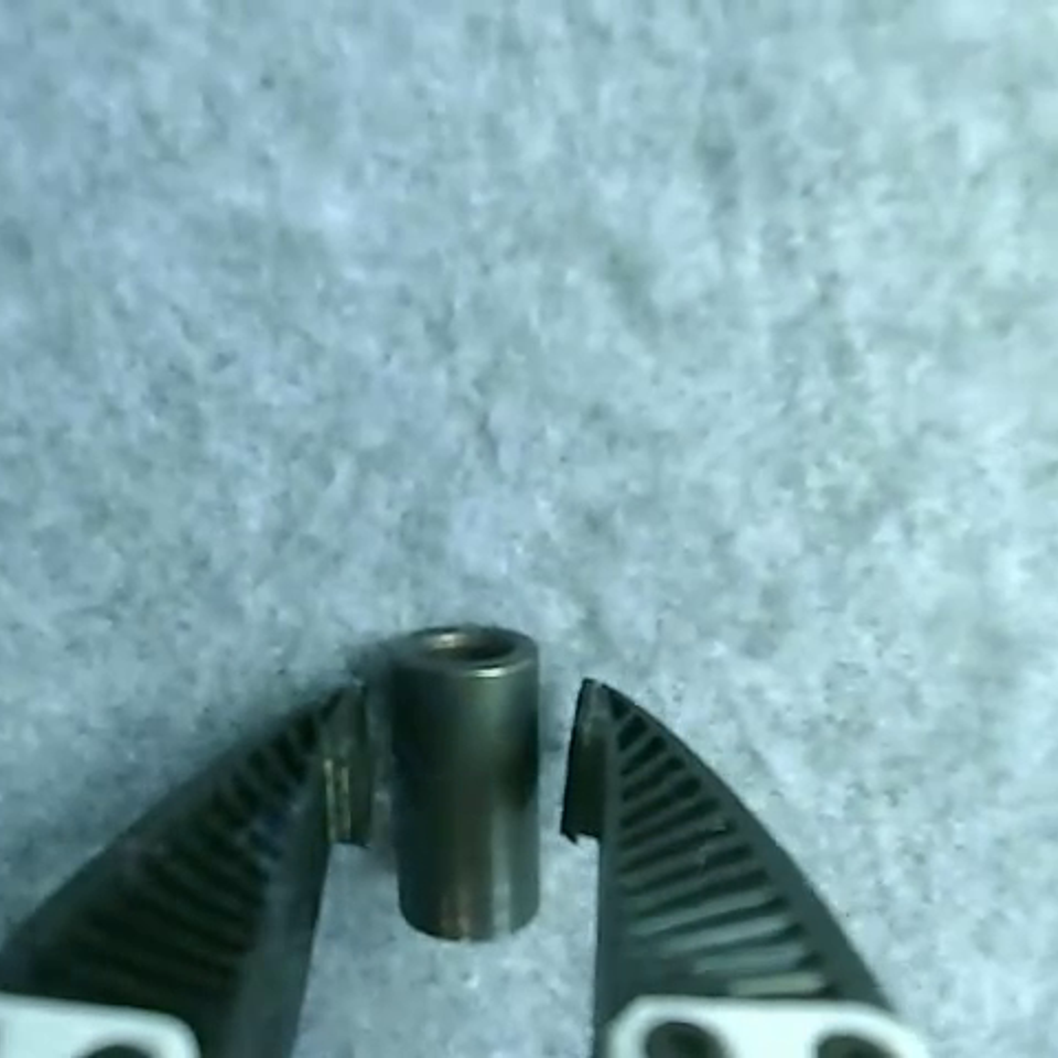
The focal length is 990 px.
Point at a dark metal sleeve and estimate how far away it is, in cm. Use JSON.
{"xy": [463, 684], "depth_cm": 10.9}
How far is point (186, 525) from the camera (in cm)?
11.9
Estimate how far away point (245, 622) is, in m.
0.122
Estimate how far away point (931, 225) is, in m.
0.120
